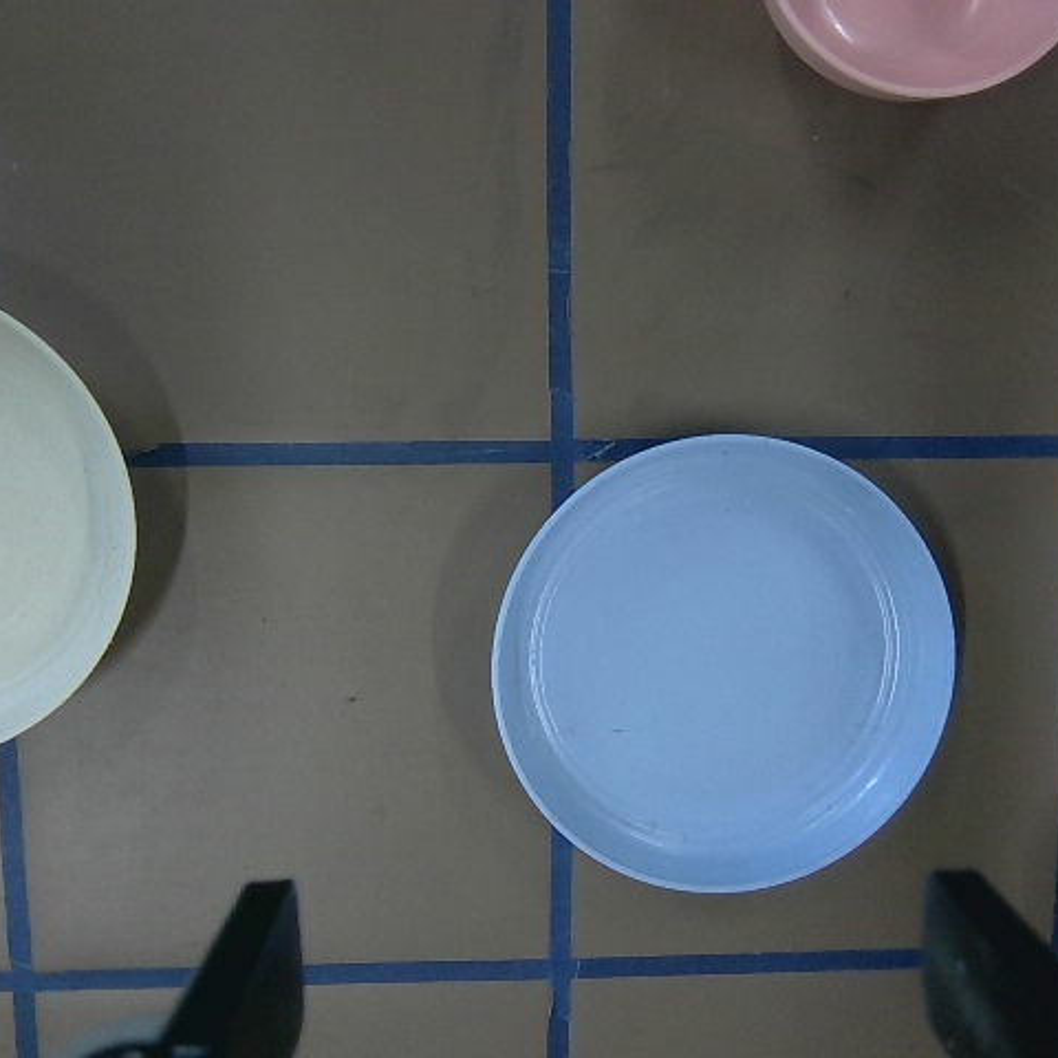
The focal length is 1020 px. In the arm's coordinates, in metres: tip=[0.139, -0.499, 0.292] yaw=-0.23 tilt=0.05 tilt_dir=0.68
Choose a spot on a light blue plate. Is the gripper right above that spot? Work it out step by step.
Light blue plate: at (724, 664)
Where the gripper would land: (538, 628)
Error right in the image ~ 0.085 m
Error up in the image ~ -0.019 m
Image right, in the arm's axes = (cos(yaw), sin(yaw)) = (cos(-0.23), sin(-0.23)) = (0.974, -0.228)
Image up, in the arm's axes = (-sin(yaw), cos(yaw)) = (0.228, 0.974)
Move = error right * image right + error up * image up = 0.085 * (0.974, -0.228) + (-0.019) * (0.228, 0.974) = (0.078, -0.038) m
Target = tip + move = (0.139, -0.499) + (0.078, -0.038) = (0.217, -0.537) m
Distance to move = sqrt(0.078**2 + (-0.038)**2) = 0.087 m
Lined up (within 0.02 m)? 0.087 >= 0.02, so no
